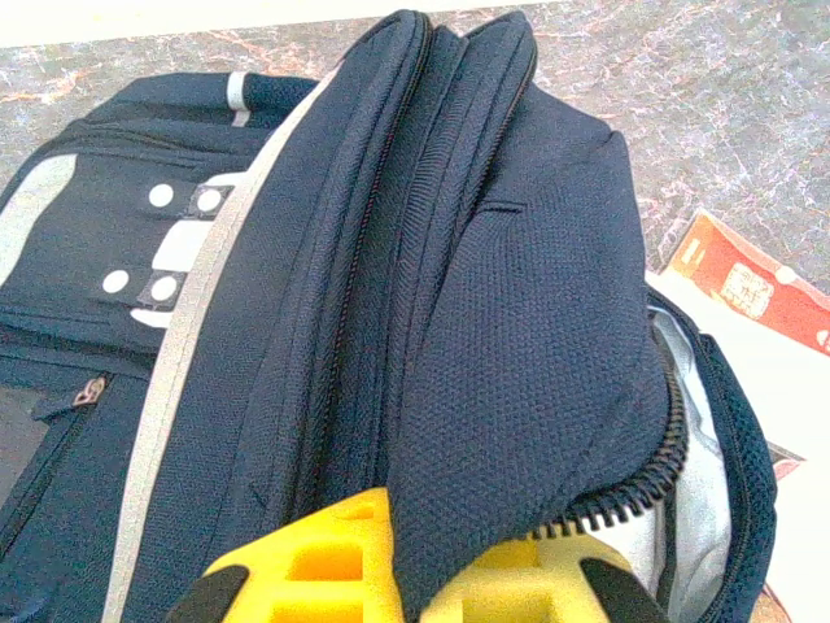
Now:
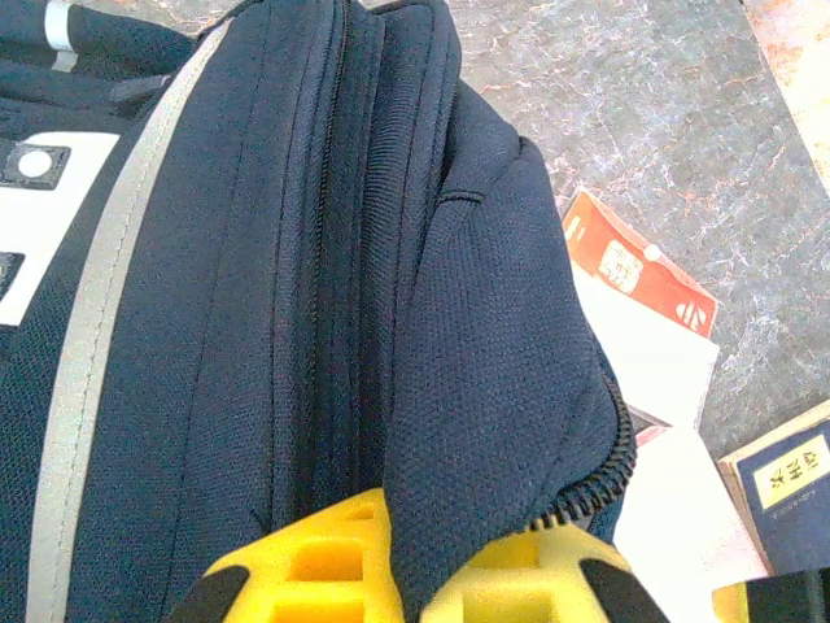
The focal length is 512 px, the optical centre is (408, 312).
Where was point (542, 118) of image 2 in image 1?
[658, 142]
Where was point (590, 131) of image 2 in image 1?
[712, 152]
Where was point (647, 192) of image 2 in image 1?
[780, 211]
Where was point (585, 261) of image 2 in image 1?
[705, 285]
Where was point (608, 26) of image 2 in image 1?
[734, 42]
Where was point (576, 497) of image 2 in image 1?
on the gripper
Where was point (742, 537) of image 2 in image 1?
out of view
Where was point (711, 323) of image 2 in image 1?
out of view
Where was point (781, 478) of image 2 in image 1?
out of view
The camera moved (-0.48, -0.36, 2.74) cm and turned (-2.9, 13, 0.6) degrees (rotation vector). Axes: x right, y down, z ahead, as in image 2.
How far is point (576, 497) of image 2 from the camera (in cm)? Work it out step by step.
In image 1: it moves with the camera, so can't triangulate
Estimated depth ~ 6.5 cm
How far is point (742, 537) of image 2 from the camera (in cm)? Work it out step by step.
In image 1: out of view, so can't triangulate
Estimated depth ~ 36.4 cm
